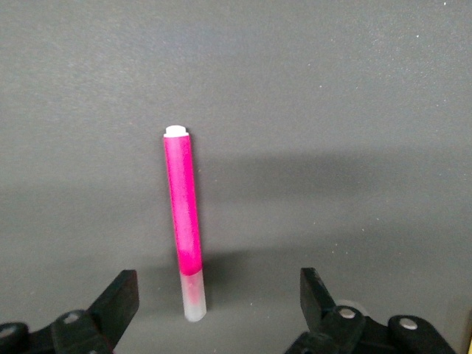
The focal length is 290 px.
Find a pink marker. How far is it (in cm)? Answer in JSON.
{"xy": [178, 147], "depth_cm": 17.5}
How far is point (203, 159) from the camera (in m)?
0.185
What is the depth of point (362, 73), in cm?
17.8
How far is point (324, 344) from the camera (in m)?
0.083
